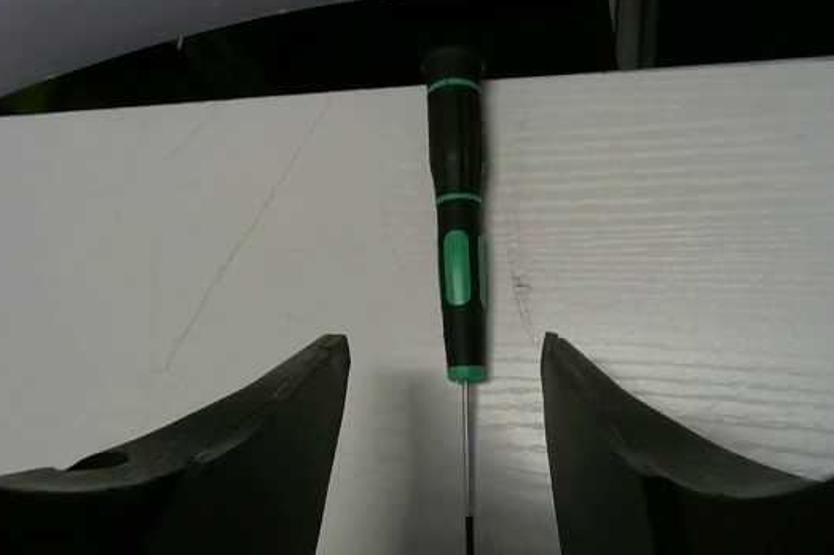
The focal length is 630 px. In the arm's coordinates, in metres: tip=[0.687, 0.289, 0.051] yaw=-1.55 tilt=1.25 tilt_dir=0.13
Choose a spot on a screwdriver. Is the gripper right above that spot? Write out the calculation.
Screwdriver: pixel (453, 67)
Spot straight below the gripper: (465, 367)
Offset right in the image ≈ 0.000 m
Offset up in the image ≈ 0.086 m
Image right, in the arm's axes = (cos(yaw), sin(yaw)) = (cos(-1.55), sin(-1.55)) = (0.021, -1.000)
Image up, in the arm's axes = (-sin(yaw), cos(yaw)) = (1.000, 0.021)
Move = offset right × image right + offset up × image up = 0.000 × (0.021, -1.000) + 0.086 × (1.000, 0.021) = (0.086, 0.002) m
Target = tip + move = (0.687, 0.289) + (0.086, 0.002) = (0.773, 0.291) m
Length of the move = √(0.086² + 0.002²) = 0.086 m
Lined up (within 0.02 m)? 0.086 ≥ 0.02, so no
